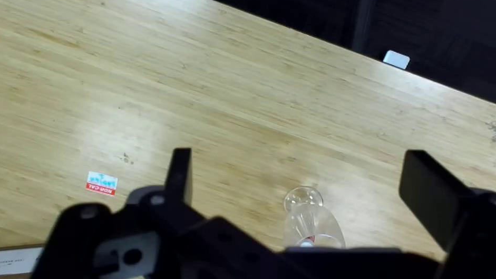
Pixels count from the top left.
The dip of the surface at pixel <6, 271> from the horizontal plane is 86 degrees.
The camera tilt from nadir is 24 degrees.
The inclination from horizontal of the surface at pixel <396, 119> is 0 degrees.
